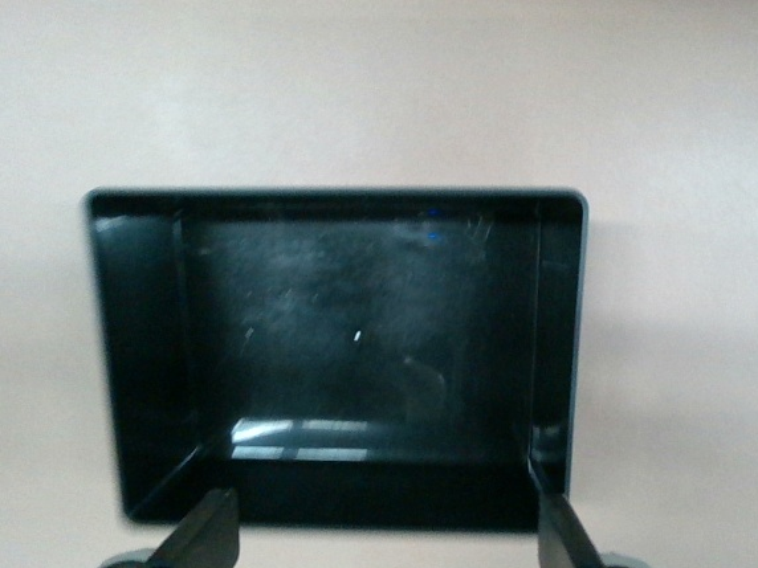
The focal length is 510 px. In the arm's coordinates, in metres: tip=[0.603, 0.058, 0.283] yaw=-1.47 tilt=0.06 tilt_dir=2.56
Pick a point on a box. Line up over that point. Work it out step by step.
Box: at (354, 358)
Where the gripper would land: (423, 336)
Error right in the image ≈ -0.060 m
Error up in the image ≈ -0.019 m
Image right, in the arm's axes = (cos(yaw), sin(yaw)) = (cos(-1.47), sin(-1.47)) = (0.101, -0.995)
Image up, in the arm's axes = (-sin(yaw), cos(yaw)) = (0.995, 0.101)
Move = error right · image right + error up · image up = -0.060 · (0.101, -0.995) + (-0.019) · (0.995, 0.101) = (-0.025, 0.058) m
Goal = tip + move = (0.603, 0.058) + (-0.025, 0.058) = (0.578, 0.116) m
Distance to move = √((-0.025)² + 0.058²) = 0.063 m
Already lined up (within 0.02 m)? 0.063 ≥ 0.02, so no
